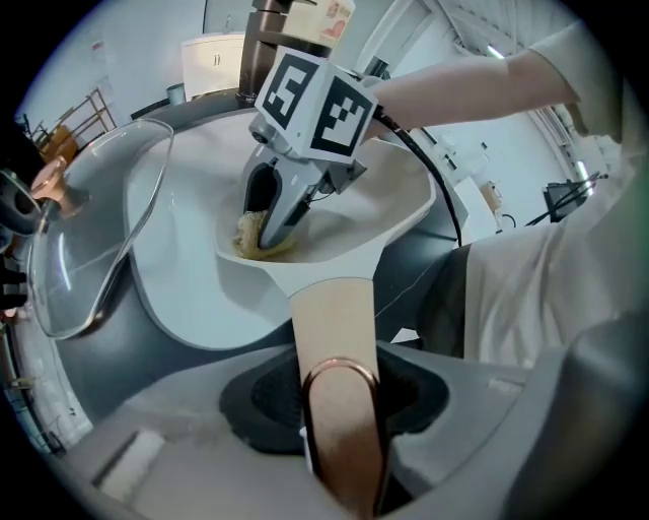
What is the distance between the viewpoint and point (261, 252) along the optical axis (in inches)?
7.17

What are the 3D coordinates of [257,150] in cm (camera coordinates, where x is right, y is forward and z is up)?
(-8.1, 14.3, 13.0)

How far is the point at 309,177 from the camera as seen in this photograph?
12.3 cm

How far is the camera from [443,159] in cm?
261.3

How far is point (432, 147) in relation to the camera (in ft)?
8.480

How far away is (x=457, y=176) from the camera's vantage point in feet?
8.386

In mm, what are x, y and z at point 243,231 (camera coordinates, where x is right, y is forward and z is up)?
(-98, 163, 38)

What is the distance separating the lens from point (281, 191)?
13.8cm

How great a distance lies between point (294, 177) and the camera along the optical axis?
12.9 cm

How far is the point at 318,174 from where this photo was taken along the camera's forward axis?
119 mm

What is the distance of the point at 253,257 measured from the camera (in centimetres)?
17.9

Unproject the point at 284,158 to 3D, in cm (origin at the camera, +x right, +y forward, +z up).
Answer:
(-4.2, 12.7, 10.1)
